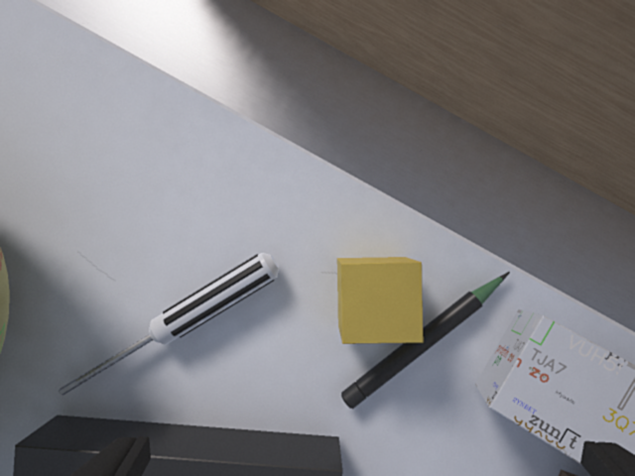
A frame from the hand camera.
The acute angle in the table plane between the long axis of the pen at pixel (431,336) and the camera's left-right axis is 39 degrees.
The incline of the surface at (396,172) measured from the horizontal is 0 degrees.
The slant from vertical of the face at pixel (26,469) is 90 degrees.
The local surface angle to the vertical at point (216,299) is 82 degrees.
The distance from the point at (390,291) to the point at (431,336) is 42 mm.
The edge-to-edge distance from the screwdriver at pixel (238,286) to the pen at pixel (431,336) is 63 mm.
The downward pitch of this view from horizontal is 89 degrees.
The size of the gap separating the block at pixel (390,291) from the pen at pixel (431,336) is 5 mm.
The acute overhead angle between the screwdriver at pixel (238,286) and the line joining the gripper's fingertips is 32 degrees.
